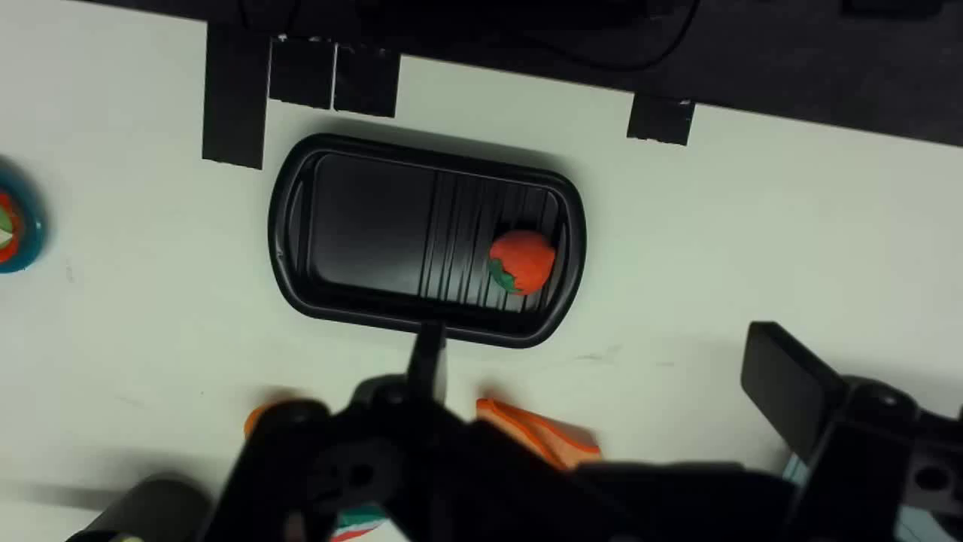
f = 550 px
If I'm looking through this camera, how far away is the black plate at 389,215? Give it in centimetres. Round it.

47 centimetres

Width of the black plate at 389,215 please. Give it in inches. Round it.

6 inches

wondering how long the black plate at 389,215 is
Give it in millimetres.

256 millimetres

